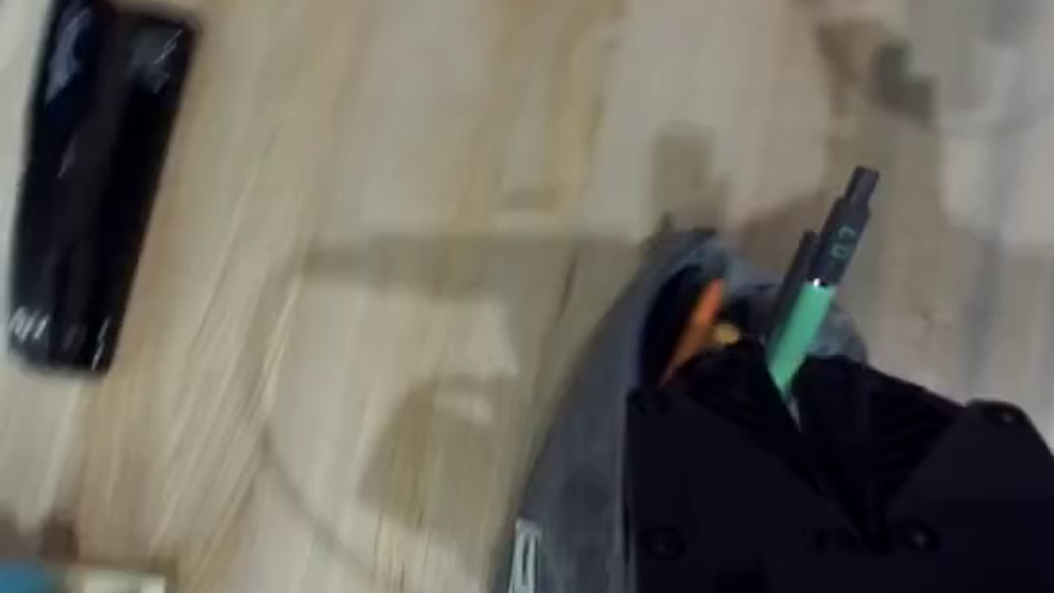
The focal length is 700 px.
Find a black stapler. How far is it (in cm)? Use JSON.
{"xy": [95, 173], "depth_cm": 32.5}
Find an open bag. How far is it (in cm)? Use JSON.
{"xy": [584, 474], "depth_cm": 30.2}
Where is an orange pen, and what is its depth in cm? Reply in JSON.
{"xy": [695, 321], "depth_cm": 35.0}
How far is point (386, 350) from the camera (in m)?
0.370
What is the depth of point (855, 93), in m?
0.412
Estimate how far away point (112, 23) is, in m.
0.310
